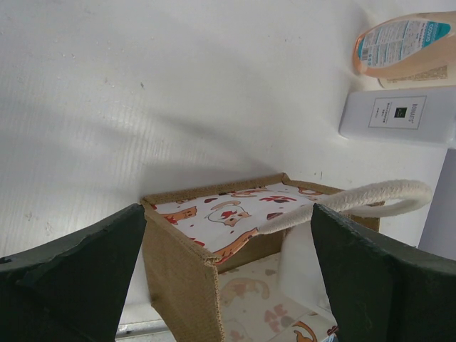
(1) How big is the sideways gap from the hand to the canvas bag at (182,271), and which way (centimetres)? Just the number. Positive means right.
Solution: -3.9
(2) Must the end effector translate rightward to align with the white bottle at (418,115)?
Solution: Yep
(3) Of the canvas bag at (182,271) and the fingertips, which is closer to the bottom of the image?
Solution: The canvas bag at (182,271)
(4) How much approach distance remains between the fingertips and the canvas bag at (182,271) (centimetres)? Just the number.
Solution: 0.7
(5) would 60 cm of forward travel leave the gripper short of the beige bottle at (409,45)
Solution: Nope
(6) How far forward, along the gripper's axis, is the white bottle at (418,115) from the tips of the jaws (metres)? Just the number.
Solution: 0.220
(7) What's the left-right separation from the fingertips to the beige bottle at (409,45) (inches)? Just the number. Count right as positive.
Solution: +9.8
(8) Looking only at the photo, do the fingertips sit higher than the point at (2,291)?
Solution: Yep
